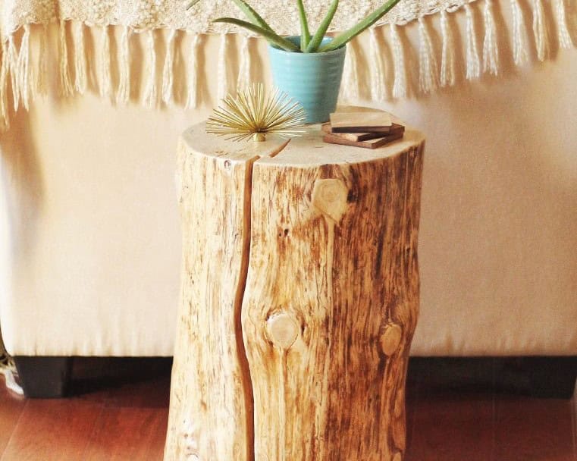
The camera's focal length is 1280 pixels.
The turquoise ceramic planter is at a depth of 5.5 feet.
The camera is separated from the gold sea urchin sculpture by 5.4 feet.
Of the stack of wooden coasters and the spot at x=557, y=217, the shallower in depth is the stack of wooden coasters.
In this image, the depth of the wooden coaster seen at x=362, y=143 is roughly 5.3 feet.
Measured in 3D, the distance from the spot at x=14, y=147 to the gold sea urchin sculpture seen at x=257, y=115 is 1.5 feet.
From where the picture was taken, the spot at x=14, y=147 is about 6.3 feet away.
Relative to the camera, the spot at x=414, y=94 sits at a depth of 6.2 feet.
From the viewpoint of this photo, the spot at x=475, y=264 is 6.5 feet away.
